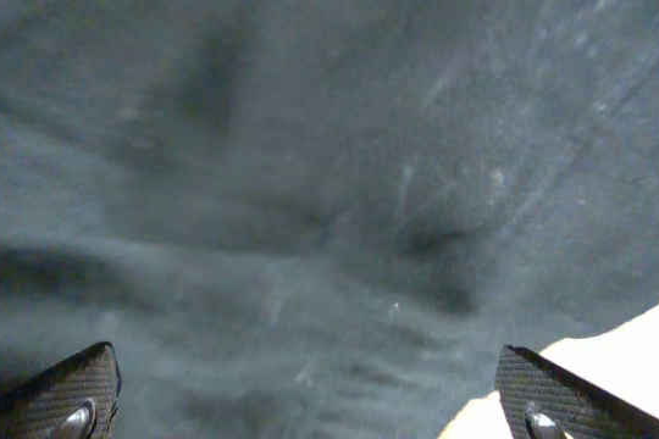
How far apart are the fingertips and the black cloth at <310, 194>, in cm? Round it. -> 4 cm
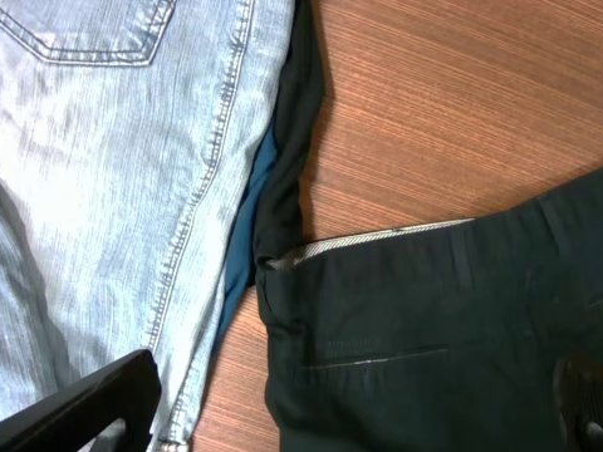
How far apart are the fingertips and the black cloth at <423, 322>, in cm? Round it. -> 24 cm
